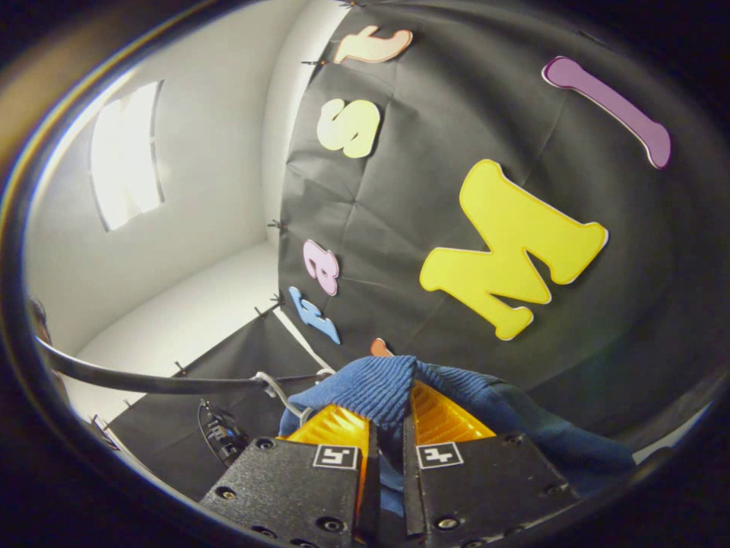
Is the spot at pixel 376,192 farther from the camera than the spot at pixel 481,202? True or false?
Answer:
true
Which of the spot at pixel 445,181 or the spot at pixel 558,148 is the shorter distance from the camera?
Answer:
the spot at pixel 558,148
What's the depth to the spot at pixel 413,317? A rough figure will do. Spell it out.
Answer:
sixty-three centimetres
